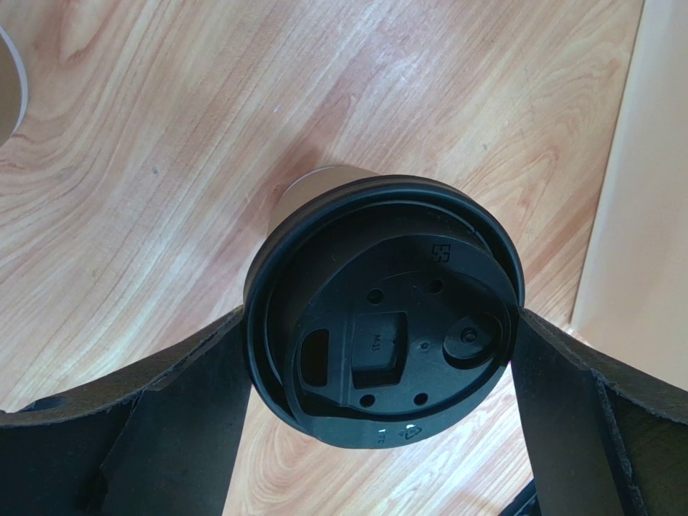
teleop here, will the black lid fit between the pads at 5cm open? Yes or no?
Answer:
No
